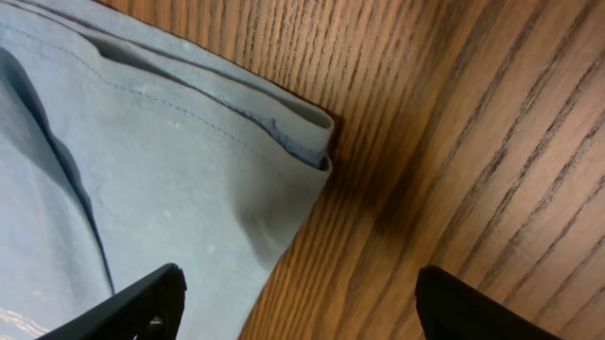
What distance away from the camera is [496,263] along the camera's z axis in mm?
107

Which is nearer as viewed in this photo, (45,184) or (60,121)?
(60,121)

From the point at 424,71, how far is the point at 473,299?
0.061m

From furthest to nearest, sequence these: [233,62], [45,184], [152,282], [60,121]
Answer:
[45,184] > [60,121] > [233,62] > [152,282]

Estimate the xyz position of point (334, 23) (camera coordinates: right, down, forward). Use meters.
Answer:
(0.010, -0.043, 0.090)

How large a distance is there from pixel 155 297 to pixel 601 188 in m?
0.127

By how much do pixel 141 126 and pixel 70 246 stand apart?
106 millimetres

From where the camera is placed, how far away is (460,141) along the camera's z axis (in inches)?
3.69

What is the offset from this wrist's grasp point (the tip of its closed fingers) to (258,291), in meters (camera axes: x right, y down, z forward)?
(-0.020, 0.024, 0.052)

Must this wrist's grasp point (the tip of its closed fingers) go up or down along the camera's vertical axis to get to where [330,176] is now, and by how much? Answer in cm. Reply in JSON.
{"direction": "up", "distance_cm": 3.2}

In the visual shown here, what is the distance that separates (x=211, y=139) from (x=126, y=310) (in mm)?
68

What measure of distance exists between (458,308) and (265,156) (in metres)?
0.076

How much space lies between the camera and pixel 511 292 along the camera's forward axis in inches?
4.35

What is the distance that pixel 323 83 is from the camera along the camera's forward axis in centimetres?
9.8

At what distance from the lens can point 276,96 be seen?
10.4cm

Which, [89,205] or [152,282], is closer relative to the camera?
[152,282]

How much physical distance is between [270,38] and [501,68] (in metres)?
0.067

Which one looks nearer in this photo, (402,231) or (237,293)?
(402,231)

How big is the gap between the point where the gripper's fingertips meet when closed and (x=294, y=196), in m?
0.034

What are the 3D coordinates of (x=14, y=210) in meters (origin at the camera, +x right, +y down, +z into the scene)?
(-0.165, 0.024, 0.176)

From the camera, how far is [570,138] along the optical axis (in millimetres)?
85

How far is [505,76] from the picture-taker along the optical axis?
8.4 cm

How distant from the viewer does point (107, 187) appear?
0.146m

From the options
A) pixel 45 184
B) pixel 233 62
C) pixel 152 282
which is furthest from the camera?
pixel 45 184

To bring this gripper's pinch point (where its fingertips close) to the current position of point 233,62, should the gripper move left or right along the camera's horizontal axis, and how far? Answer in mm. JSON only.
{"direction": "left", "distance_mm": 22}

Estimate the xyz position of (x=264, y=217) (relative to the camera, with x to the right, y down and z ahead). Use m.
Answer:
(-0.015, 0.020, 0.127)

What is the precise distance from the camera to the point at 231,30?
0.099 m
